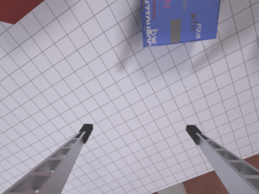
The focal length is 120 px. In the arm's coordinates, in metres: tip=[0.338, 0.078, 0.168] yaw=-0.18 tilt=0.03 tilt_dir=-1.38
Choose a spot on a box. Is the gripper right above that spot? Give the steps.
Box: at (178, 21)
Where the gripper would land: (135, 96)
Offset right in the picture ~ 0.046 m
Offset up in the picture ~ 0.111 m
Picture right, in the arm's axes = (cos(yaw), sin(yaw)) = (cos(-0.18), sin(-0.18)) = (0.984, -0.179)
Picture up, in the arm's axes = (-sin(yaw), cos(yaw)) = (0.179, 0.984)
Move = offset right * picture right + offset up * picture up = 0.046 * (0.984, -0.179) + 0.111 * (0.179, 0.984) = (0.065, 0.101) m
New position = tip + move = (0.338, 0.078) + (0.065, 0.101) = (0.403, 0.179) m
Distance to move = sqrt(0.065**2 + 0.101**2) = 0.120 m
Lined up (within 0.02 m)? 0.120 >= 0.02, so no
